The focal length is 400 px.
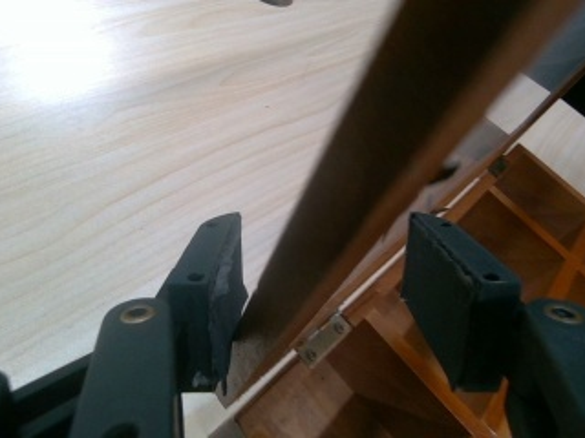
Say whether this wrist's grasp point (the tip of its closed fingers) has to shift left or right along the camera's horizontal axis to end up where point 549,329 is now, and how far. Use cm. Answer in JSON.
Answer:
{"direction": "right", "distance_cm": 3.2}

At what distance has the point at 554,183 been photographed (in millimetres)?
250

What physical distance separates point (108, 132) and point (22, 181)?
55 mm

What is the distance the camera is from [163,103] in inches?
10.16

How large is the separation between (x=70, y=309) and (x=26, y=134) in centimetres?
10.6

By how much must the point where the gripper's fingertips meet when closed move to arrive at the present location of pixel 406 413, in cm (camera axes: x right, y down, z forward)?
(4.2, 7.7, 5.8)

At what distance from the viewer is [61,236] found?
0.614 ft

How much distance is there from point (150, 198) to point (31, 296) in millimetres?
74

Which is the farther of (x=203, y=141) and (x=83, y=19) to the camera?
(x=83, y=19)

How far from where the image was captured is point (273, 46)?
337mm

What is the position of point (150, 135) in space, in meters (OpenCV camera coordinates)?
(-0.086, -0.051, 0.240)

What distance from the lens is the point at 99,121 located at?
9.15 inches

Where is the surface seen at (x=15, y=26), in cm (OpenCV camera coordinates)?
(-18.1, -12.6, 25.4)

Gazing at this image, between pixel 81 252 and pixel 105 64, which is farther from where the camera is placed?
pixel 105 64

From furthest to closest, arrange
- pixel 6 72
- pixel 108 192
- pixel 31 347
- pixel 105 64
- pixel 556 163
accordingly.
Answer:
pixel 556 163 → pixel 105 64 → pixel 6 72 → pixel 108 192 → pixel 31 347

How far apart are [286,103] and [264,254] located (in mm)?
135

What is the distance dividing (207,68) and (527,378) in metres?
0.29

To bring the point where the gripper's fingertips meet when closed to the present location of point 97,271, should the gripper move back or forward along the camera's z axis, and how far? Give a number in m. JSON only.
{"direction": "forward", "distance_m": 0.070}

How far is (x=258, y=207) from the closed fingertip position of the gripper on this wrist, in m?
0.13

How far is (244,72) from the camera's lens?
0.30m

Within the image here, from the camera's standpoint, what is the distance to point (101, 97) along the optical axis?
0.24 m

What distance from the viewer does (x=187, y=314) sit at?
0.241 ft

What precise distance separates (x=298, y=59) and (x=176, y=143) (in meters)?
0.15

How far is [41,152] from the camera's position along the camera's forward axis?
0.684 feet

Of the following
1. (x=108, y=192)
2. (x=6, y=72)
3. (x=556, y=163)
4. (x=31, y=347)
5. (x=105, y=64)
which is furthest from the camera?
(x=556, y=163)

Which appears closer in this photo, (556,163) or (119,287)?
(119,287)

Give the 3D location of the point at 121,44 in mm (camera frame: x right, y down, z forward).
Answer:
(-121, -123, 276)
